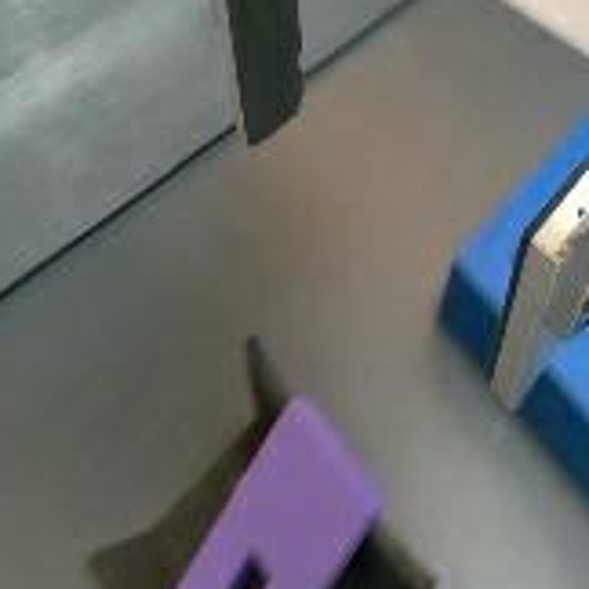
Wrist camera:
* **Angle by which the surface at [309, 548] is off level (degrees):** 36°
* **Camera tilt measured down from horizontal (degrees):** 56°
